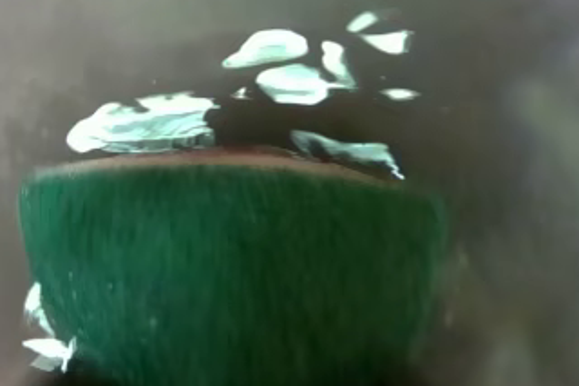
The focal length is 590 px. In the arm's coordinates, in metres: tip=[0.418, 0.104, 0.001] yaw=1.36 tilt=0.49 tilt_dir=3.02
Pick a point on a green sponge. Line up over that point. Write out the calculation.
Green sponge: at (234, 278)
Going straight down, the gripper lands at: (221, 356)
Offset right in the image: about 0.003 m
Offset up in the image: about 0.016 m
Image right, in the arm's axes = (cos(yaw), sin(yaw)) = (cos(1.36), sin(1.36)) = (0.209, 0.978)
Image up, in the arm's axes = (-sin(yaw), cos(yaw)) = (-0.978, 0.209)
Move = offset right * image right + offset up * image up = 0.003 * (0.209, 0.978) + 0.016 * (-0.978, 0.209) = (-0.015, 0.006) m
Target = tip + move = (0.418, 0.104) + (-0.015, 0.006) = (0.403, 0.110) m
Distance to move = sqrt((-0.015)^2 + 0.006^2) = 0.016 m
Already lined up (within 0.02 m)? 0.016 < 0.02, so yes
